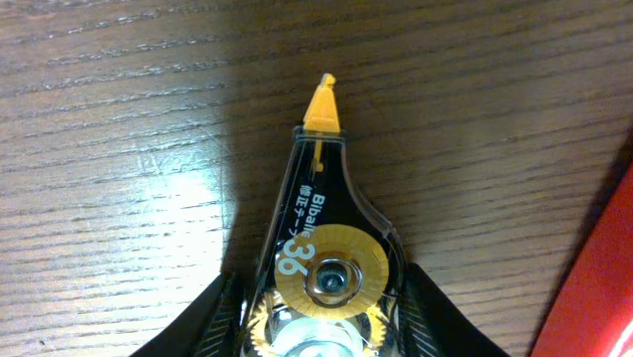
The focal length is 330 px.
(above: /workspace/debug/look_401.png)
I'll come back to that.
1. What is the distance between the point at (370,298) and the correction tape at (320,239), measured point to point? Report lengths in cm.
2.1
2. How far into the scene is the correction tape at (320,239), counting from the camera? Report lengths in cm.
7.4
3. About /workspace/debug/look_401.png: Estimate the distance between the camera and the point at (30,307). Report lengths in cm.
10.1
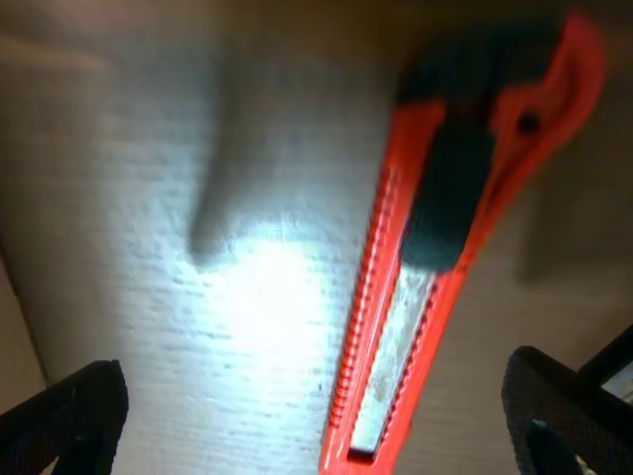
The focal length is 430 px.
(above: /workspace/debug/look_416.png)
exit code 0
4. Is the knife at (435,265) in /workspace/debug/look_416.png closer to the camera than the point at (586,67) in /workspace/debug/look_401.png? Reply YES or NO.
NO
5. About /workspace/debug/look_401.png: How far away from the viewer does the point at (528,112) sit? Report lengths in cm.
8.0
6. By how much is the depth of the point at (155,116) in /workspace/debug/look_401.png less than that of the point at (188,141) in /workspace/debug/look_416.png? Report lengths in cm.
2.5
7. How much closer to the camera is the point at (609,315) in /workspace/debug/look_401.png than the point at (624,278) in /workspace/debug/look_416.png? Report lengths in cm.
3.1
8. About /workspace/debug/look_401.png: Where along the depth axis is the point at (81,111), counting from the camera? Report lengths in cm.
7.7
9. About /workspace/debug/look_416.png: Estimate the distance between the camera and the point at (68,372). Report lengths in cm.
14.3
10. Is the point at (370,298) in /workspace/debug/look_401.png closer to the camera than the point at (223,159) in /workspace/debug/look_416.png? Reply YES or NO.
YES
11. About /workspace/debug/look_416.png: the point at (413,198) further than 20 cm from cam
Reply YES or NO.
NO
